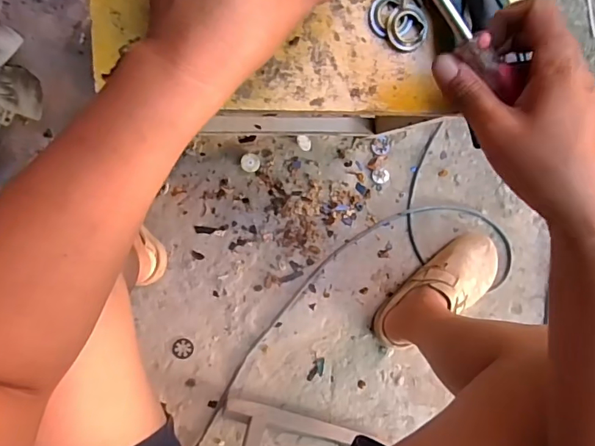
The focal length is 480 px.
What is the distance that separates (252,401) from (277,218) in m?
0.303

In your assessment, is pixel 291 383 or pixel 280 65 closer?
pixel 280 65

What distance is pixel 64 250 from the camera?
23.8 cm

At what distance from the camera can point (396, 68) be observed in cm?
36.4

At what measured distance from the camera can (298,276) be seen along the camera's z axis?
790mm

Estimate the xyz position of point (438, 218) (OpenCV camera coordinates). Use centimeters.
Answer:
(24.6, -0.8, 82.0)

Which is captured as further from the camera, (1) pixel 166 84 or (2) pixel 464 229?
(2) pixel 464 229

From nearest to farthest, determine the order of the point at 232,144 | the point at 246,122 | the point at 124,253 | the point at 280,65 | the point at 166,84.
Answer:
1. the point at 166,84
2. the point at 124,253
3. the point at 280,65
4. the point at 246,122
5. the point at 232,144

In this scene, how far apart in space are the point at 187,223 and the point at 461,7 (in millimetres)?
546

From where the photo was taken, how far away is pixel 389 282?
0.813m

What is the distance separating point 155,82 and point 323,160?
57.3 centimetres

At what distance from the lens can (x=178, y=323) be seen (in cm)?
78.0

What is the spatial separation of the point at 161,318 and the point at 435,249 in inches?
18.42

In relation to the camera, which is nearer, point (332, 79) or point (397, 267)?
point (332, 79)

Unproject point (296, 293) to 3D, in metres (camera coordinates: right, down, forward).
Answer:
(-0.001, 0.115, 0.790)

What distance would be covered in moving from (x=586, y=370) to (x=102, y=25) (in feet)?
1.245

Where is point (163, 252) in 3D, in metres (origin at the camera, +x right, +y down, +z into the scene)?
(-0.205, 0.045, 0.754)

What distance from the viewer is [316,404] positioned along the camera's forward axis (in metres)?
0.810

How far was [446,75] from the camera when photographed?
0.285m

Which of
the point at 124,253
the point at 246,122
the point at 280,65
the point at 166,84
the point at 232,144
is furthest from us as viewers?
the point at 232,144

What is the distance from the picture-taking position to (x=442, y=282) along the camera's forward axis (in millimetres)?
739

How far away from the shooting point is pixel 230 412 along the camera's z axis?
0.767 m

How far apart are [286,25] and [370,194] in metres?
0.575
